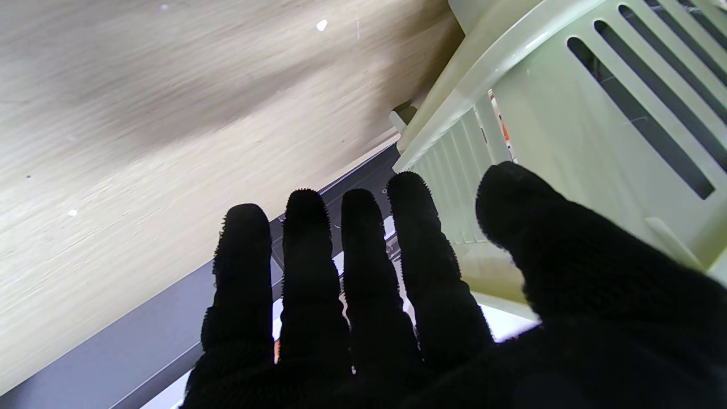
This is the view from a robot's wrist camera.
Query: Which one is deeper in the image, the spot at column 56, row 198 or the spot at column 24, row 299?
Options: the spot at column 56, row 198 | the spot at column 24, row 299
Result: the spot at column 24, row 299
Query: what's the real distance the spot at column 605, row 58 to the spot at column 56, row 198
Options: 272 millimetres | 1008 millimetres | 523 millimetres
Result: 272 millimetres
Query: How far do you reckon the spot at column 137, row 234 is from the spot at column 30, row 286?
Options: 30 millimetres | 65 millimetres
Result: 65 millimetres
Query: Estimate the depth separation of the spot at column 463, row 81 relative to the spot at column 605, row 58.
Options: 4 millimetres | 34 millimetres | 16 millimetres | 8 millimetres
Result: 34 millimetres
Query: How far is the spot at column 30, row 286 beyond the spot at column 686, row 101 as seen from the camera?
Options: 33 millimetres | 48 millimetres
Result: 48 millimetres
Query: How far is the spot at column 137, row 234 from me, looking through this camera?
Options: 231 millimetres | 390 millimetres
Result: 231 millimetres
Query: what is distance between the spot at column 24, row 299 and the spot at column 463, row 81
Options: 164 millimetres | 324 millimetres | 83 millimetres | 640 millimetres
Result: 324 millimetres
